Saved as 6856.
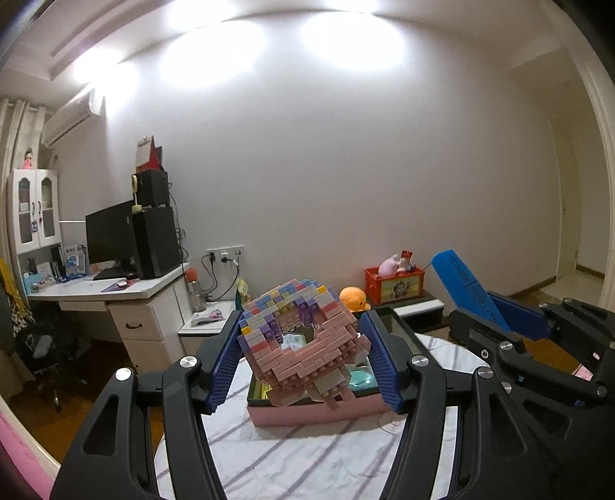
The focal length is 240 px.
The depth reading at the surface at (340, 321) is 9.7 centimetres.
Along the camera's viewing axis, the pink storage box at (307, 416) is 26.3 centimetres out.
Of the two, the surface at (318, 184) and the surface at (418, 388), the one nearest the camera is the surface at (418, 388).
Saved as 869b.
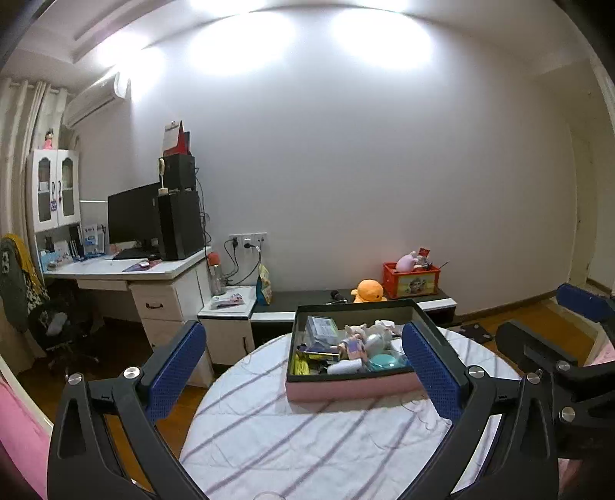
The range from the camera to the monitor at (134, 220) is 126.4 centimetres.
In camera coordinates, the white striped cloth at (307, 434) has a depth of 25.0 centimetres.
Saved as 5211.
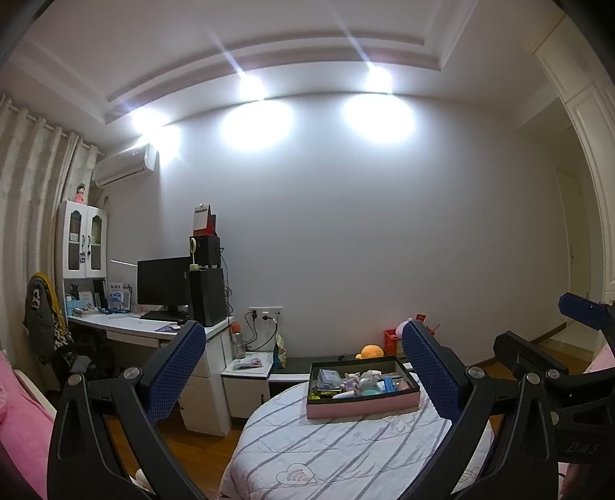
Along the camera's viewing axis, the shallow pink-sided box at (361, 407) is 45.4 centimetres out.
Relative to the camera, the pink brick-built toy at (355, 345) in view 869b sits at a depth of 37.0 centimetres.
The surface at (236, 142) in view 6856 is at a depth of 127.6 centimetres.
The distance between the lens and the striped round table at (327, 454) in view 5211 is 32.5 centimetres.
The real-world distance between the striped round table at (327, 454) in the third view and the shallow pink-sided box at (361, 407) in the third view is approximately 15.9 centimetres.
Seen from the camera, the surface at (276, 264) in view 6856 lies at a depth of 142.1 centimetres.
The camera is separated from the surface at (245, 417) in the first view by 28.0 centimetres.
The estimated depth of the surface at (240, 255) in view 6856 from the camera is 140.2 centimetres.
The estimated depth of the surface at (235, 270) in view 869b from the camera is 148.4 centimetres.
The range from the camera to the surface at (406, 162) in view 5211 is 166.7 centimetres.
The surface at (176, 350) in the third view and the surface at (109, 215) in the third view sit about 265.5 centimetres from each other.
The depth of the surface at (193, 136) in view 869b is 130.6 centimetres.
